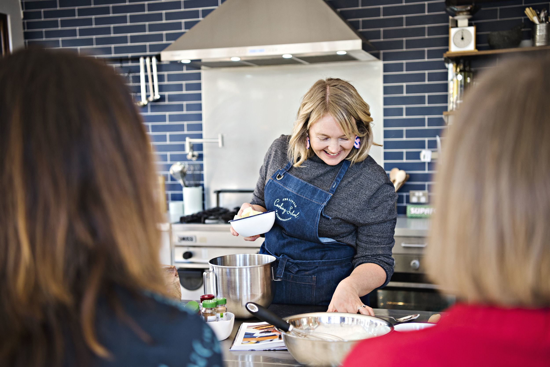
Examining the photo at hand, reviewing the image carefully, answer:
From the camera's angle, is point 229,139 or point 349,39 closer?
point 349,39

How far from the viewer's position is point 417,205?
3260 mm

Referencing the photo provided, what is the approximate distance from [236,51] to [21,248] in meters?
2.64

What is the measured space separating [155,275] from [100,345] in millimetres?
113

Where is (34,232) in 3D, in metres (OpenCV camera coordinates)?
(-0.28, 0.06, 0.53)

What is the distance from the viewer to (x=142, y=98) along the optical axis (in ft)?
12.4

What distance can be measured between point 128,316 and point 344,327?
780 mm

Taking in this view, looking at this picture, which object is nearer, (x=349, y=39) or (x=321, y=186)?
(x=321, y=186)

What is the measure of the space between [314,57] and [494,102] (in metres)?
2.75

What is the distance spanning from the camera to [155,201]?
0.64 meters

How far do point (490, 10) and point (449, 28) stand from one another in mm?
281

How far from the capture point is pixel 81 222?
1.79 ft

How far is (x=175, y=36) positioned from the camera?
147 inches

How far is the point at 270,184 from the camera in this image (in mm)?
1988

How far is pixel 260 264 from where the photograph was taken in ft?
4.81

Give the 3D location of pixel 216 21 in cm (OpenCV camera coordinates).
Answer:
(-39, -108, 310)

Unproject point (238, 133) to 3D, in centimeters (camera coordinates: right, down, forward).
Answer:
(-30, -40, 373)

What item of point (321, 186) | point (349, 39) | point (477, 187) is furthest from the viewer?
point (349, 39)

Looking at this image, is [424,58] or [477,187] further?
[424,58]

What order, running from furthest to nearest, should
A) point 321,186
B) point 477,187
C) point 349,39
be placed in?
point 349,39, point 321,186, point 477,187

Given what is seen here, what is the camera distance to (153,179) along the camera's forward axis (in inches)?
25.2

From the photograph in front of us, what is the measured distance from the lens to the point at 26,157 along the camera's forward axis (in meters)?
0.54

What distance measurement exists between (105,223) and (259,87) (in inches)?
126
